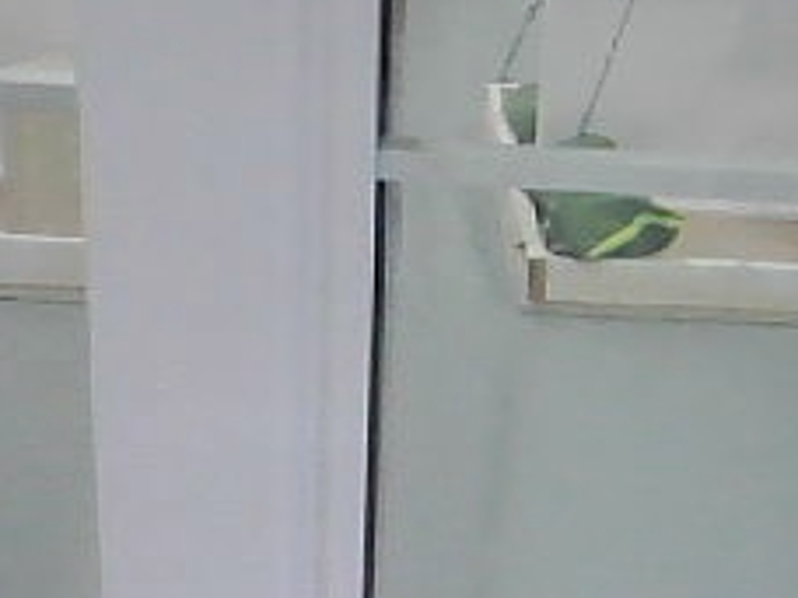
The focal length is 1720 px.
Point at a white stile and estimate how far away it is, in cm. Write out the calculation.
Position in the image: (232, 442)
Opposite edges: (96, 454), (365, 454)
Apparent size = 365 - 96 = 269 px
Actual size: about 7.8 cm
Depth = focal length * actual size / apparent size = 1720 * 7.8 / 269 = 49.9 cm
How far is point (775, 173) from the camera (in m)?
0.511
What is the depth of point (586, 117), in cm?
49.8
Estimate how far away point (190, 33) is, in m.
0.455
